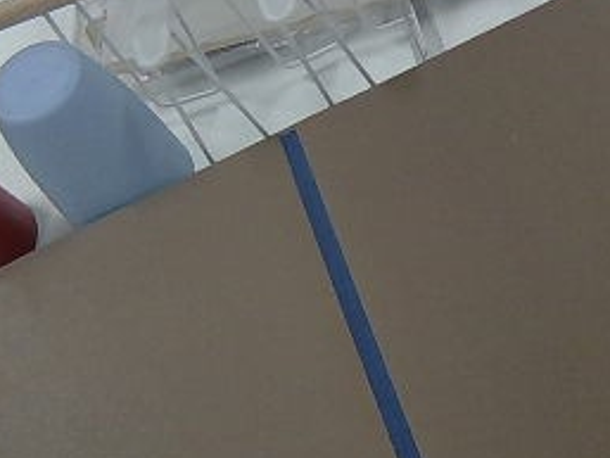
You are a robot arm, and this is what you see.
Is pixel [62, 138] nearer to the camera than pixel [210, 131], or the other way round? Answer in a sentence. Of the two, pixel [210, 131] and pixel [62, 138], the one nearest the camera is pixel [62, 138].
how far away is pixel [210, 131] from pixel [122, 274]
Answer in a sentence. From pixel [122, 274] to pixel [210, 131] it is 177mm.
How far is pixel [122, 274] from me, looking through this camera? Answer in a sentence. Seen from the camera, pixel [122, 274] lies at a depth of 591mm.
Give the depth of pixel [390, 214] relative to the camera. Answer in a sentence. The distance from the camera to pixel [390, 214] comes out to 549mm.
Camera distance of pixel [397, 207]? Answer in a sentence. The distance from the camera to pixel [397, 207] is 550mm.
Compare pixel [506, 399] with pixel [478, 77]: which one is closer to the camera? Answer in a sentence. For pixel [506, 399] versus pixel [478, 77], closer to the camera is pixel [506, 399].
